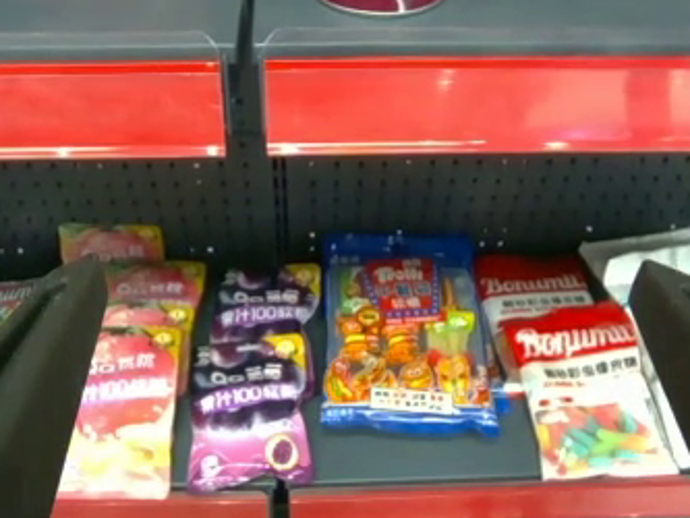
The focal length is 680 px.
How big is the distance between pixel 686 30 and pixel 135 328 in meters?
0.529

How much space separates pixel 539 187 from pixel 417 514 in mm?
373

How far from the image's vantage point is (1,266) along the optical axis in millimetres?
770

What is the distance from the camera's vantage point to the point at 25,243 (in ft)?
2.457

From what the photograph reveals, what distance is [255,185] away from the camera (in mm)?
712

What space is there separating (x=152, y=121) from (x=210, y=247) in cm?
49.2

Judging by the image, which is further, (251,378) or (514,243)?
(514,243)

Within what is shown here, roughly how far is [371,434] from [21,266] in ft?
1.510

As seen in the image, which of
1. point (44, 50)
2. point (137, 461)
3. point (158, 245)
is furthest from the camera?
point (158, 245)

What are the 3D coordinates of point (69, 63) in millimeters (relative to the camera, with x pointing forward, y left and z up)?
(277, 113, 80)

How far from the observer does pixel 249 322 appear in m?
0.688

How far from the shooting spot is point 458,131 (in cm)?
29.3

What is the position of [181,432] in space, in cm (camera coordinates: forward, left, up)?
(60.8, 15.2, -16.2)

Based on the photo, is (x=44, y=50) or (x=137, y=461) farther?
(x=137, y=461)

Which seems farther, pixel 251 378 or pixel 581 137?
pixel 251 378

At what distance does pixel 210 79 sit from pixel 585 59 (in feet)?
0.505

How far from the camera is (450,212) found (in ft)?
2.479

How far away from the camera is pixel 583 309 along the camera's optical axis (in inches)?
26.79

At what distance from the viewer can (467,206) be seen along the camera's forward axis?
75.3 cm

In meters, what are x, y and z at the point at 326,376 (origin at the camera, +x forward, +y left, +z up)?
(0.625, 0.017, -0.111)

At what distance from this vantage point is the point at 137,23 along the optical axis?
29.6 cm

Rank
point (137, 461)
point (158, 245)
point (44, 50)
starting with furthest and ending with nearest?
point (158, 245) > point (137, 461) > point (44, 50)

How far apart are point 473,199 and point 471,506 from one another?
327 millimetres
